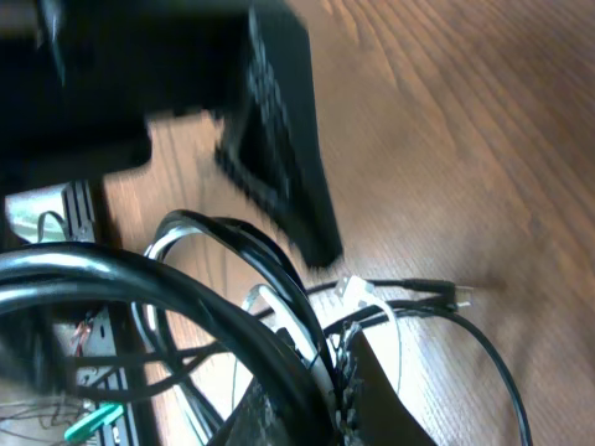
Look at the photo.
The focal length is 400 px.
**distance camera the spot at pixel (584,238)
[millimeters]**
Roughly 253mm

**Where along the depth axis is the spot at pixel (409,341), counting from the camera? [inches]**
Roughly 11.7in

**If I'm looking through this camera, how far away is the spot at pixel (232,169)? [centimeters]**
Roughly 15.4cm

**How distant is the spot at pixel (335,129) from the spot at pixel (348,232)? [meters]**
Roughly 0.106m

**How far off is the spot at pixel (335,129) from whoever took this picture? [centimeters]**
Roughly 38.6cm

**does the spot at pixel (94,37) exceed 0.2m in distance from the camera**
No

